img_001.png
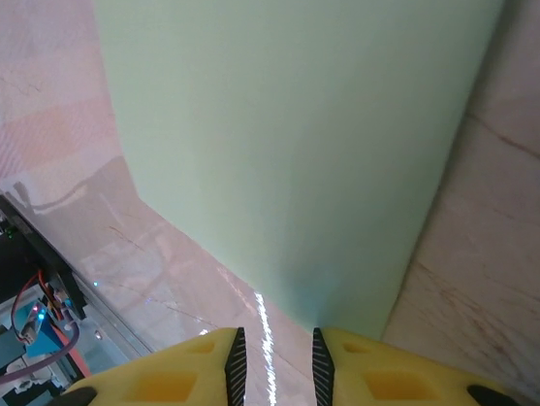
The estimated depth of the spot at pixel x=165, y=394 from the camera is 70mm.
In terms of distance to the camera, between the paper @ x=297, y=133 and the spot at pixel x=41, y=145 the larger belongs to the spot at pixel x=41, y=145.
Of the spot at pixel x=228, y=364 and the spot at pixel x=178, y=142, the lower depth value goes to the spot at pixel x=228, y=364.
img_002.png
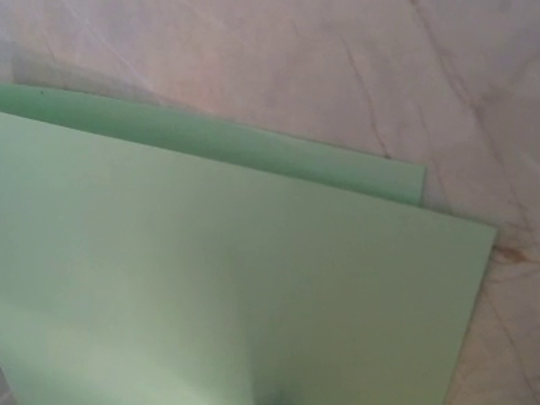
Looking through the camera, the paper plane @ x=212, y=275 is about 84mm away.
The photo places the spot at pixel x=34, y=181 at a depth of 98mm.
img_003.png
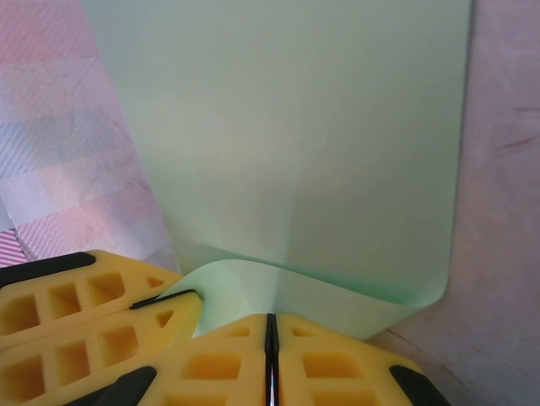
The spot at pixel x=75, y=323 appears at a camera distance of 99mm.
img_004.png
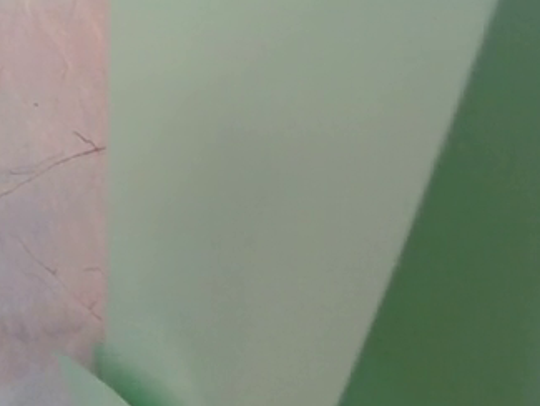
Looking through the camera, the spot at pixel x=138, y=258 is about 131mm away.
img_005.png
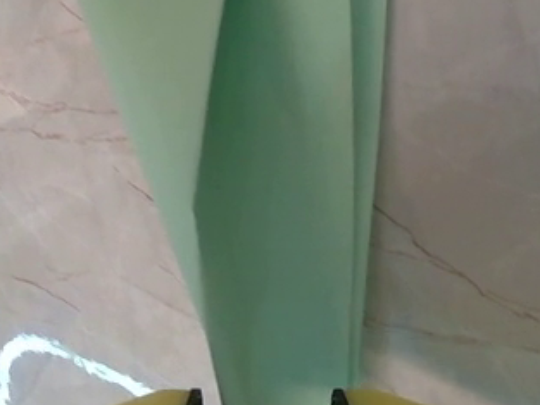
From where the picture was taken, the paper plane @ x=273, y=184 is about 106mm away.
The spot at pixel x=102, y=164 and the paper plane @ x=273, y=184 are 35mm apart.
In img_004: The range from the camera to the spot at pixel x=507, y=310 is 87mm.
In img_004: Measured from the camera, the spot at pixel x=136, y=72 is 119mm away.
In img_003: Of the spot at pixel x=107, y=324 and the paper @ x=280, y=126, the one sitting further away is the spot at pixel x=107, y=324.
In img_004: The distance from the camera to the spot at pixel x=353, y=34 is 89mm.
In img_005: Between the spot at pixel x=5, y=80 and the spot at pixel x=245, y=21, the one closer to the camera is the spot at pixel x=245, y=21.
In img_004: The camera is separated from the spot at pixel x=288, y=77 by 97mm.
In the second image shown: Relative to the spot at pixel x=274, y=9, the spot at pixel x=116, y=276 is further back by 33mm.
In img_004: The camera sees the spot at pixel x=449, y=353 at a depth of 93mm.
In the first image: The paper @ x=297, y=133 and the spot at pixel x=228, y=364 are 45mm apart.
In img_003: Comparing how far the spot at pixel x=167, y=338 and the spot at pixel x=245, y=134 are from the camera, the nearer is the spot at pixel x=245, y=134.
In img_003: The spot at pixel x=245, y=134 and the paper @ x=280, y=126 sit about 12mm from each other.
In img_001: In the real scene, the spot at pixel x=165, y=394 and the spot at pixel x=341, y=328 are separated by 40mm, point to point.
